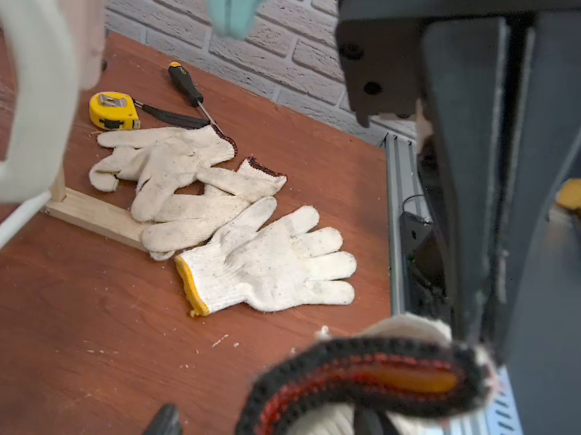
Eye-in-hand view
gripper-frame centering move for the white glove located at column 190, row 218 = left: 9.1 cm, down: 13.2 cm
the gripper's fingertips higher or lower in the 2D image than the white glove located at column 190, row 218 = lower
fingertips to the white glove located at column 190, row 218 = 35.2 cm
